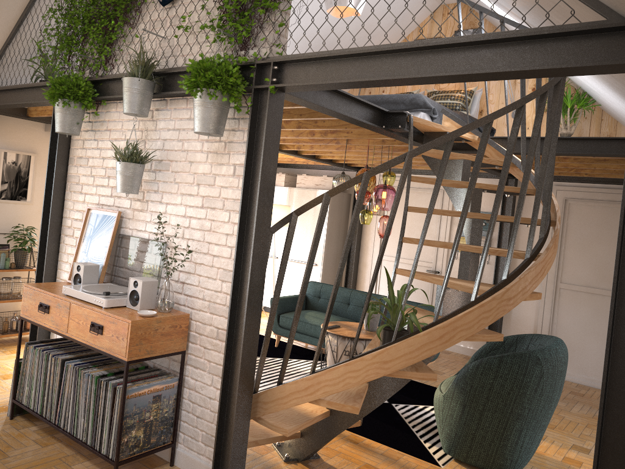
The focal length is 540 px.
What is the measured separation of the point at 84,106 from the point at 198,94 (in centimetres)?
143

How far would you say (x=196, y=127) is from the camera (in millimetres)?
3118

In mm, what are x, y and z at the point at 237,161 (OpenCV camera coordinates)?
(-452, -302, 3267)

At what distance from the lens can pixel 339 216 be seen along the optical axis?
8154 millimetres

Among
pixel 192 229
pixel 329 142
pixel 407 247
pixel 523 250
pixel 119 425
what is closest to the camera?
pixel 119 425

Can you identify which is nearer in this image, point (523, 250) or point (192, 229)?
point (192, 229)

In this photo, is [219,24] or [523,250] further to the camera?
[523,250]

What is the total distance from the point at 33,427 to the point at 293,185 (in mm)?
5459

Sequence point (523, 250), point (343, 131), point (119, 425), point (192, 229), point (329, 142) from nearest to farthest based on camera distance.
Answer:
point (119, 425), point (192, 229), point (343, 131), point (329, 142), point (523, 250)

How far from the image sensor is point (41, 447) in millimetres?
3456

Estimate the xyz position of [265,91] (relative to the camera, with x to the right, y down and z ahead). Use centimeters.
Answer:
(-27, -69, 311)

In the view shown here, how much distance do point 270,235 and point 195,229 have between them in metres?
0.50

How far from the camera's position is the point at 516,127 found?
10.1 feet

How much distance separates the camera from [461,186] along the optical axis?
4.02m

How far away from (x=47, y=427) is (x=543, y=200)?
380 centimetres

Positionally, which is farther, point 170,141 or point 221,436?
point 170,141

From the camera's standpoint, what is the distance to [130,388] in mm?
3112

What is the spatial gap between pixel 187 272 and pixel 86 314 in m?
0.65

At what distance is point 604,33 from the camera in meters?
2.08

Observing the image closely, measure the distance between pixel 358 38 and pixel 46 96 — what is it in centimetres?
458

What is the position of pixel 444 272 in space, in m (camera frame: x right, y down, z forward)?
(1.80, 0.83, 7.38)

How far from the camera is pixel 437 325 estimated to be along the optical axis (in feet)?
9.52

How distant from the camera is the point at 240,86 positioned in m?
3.13
